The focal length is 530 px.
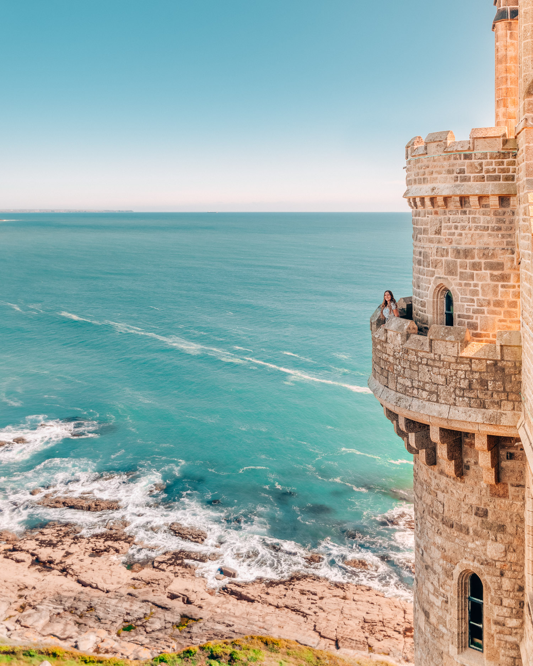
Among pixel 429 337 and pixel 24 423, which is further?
pixel 24 423

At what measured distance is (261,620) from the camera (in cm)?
2511

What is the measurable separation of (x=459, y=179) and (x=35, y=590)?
28018mm

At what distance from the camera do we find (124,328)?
7762 cm

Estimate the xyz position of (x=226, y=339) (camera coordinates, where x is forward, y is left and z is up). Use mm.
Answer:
(71375, 5431, -869)

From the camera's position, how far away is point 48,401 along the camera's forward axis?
51.4 meters

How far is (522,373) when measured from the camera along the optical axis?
8898 mm

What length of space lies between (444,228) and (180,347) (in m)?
60.0

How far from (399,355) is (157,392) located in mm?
46735

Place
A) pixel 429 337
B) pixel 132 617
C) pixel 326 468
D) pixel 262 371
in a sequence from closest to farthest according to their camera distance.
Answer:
pixel 429 337 → pixel 132 617 → pixel 326 468 → pixel 262 371

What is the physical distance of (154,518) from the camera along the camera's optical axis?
33688mm

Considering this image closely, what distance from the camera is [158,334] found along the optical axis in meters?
74.0

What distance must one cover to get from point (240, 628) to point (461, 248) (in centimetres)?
2169

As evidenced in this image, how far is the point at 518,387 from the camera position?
361 inches

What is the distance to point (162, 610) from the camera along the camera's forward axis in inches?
1013

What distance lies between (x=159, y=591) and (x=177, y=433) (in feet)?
64.9

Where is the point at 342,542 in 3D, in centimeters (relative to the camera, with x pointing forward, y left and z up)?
(3170, -458, -1267)

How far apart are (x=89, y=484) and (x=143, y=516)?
629 centimetres

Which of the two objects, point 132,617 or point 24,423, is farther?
point 24,423

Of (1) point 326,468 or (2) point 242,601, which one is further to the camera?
(1) point 326,468

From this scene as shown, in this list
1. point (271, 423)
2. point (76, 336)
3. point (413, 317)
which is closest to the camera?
point (413, 317)

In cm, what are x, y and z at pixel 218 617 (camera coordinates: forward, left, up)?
(2525, 230, -1370)

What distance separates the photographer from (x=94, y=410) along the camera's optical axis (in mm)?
50344
